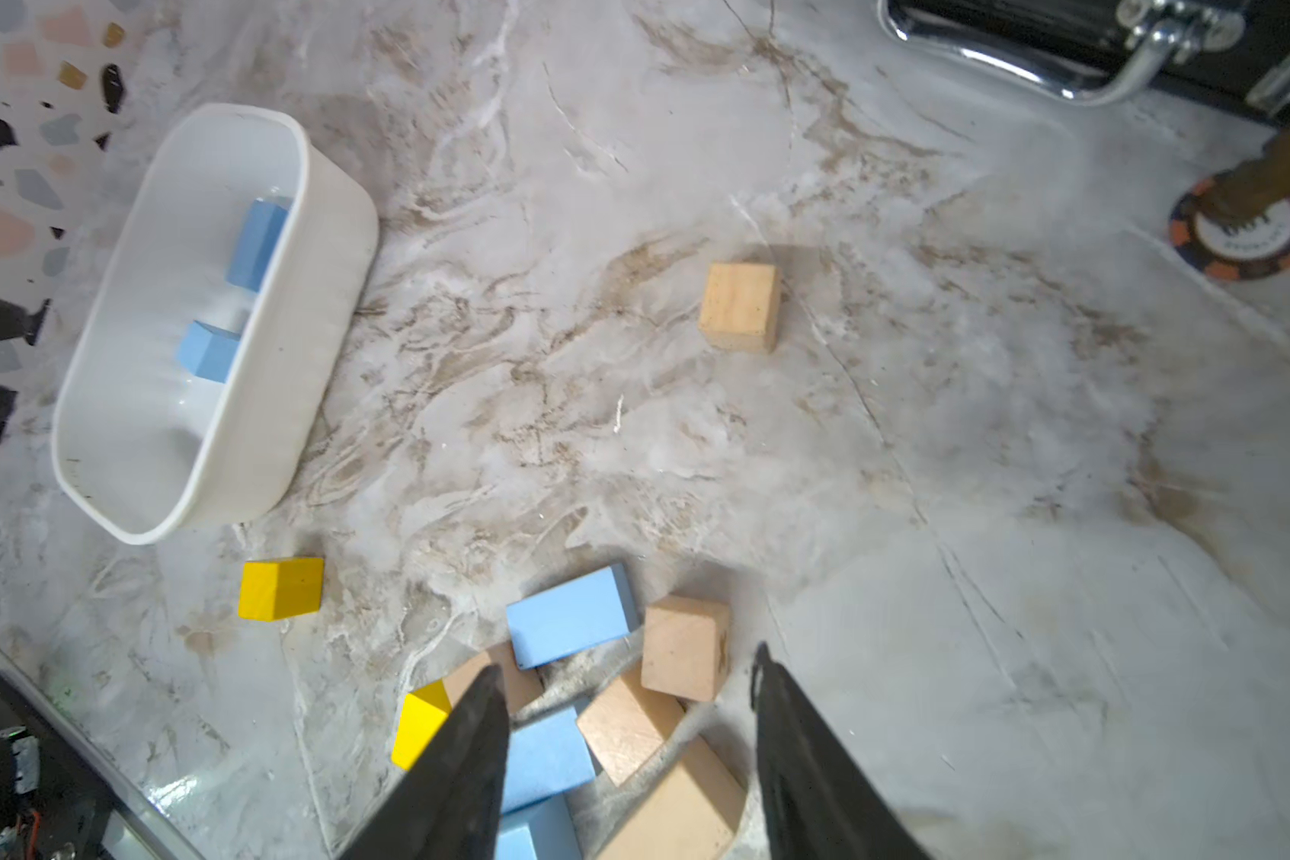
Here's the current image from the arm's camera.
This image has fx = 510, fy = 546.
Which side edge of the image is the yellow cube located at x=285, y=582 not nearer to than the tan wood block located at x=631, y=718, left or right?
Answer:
Right
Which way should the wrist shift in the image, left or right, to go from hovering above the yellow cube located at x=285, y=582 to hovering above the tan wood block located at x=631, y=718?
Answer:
Right
